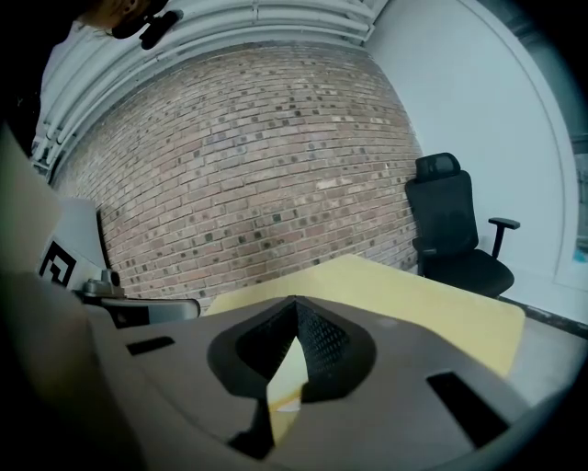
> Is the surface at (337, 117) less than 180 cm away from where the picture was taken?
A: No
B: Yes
B
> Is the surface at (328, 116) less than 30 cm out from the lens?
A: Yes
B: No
B
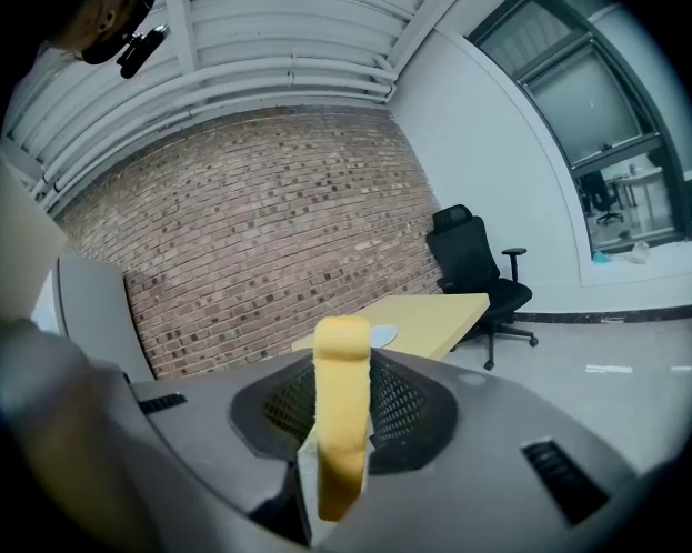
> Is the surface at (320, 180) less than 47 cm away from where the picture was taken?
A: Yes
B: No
B
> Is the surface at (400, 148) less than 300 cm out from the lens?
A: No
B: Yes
B
